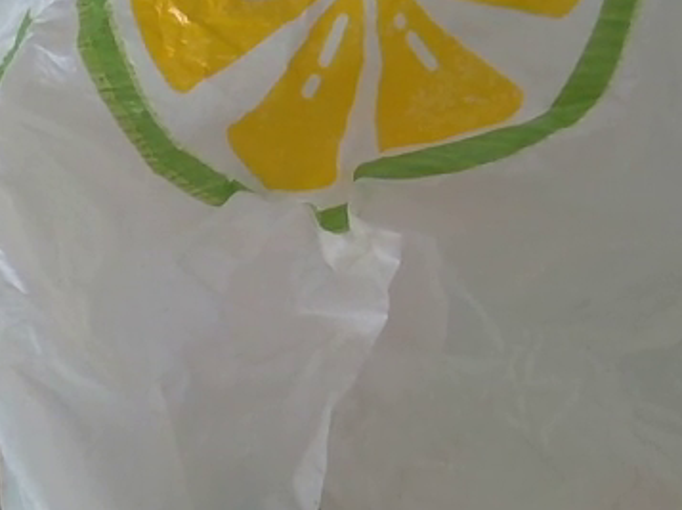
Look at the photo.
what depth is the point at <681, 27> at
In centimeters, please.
24.5
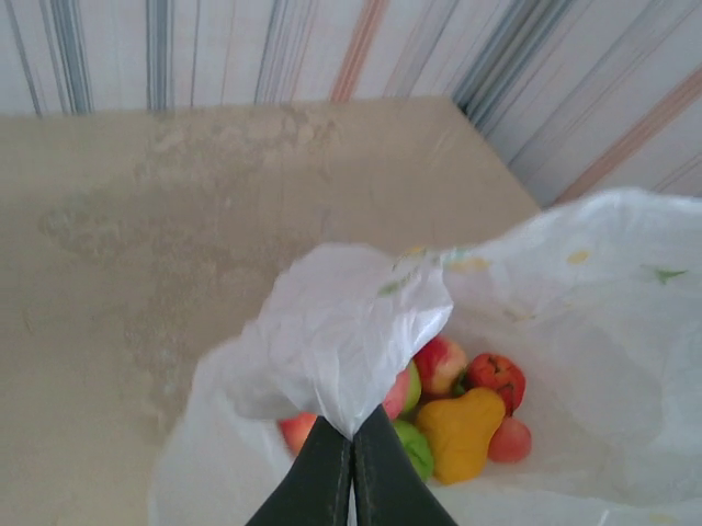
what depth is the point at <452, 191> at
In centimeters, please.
63.0
